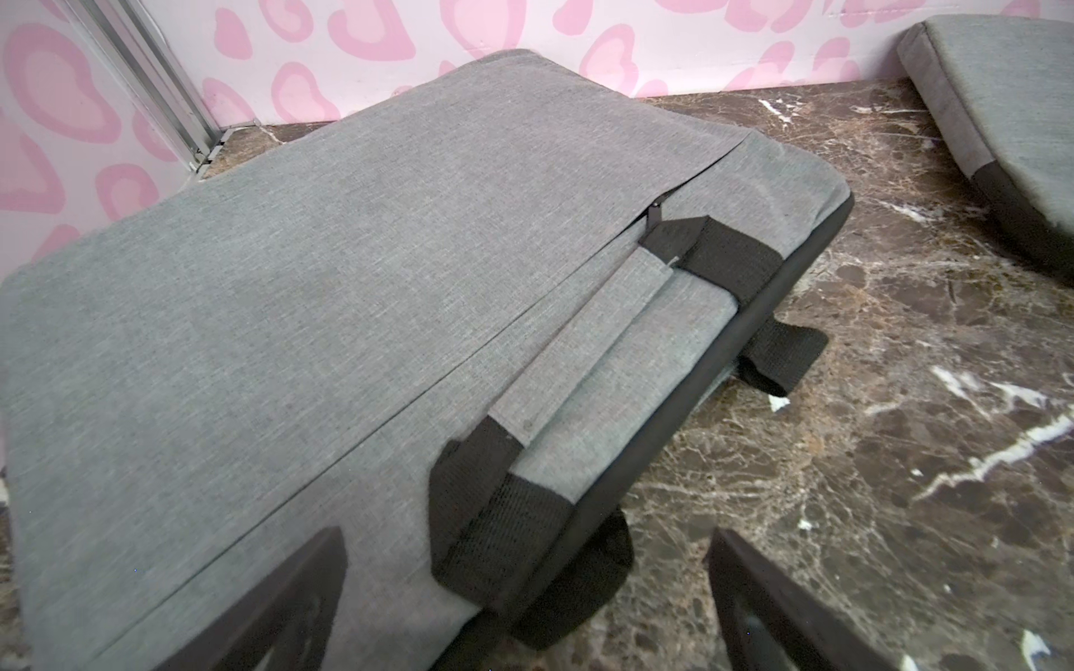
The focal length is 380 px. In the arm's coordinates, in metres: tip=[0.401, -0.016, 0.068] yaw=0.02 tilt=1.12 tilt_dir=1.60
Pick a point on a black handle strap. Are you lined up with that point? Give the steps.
Black handle strap: at (494, 518)
Going straight down, the gripper lands at: (526, 562)
Gap right in the image ≈ -0.011 m
Gap up in the image ≈ 0.011 m
Image right, in the arm's axes = (cos(yaw), sin(yaw)) = (cos(0.02), sin(0.02)) = (1.000, 0.020)
Image up, in the arm's axes = (-sin(yaw), cos(yaw)) = (-0.020, 1.000)
Move = gap right · image right + gap up · image up = -0.011 · (1.000, 0.020) + 0.011 · (-0.020, 1.000) = (-0.011, 0.011) m
Target = tip + move = (0.401, -0.016) + (-0.011, 0.011) = (0.390, -0.005) m
Distance to move = √((-0.011)² + 0.011²) = 0.016 m
Lined up (within 0.02 m)? 0.016 < 0.02, so yes
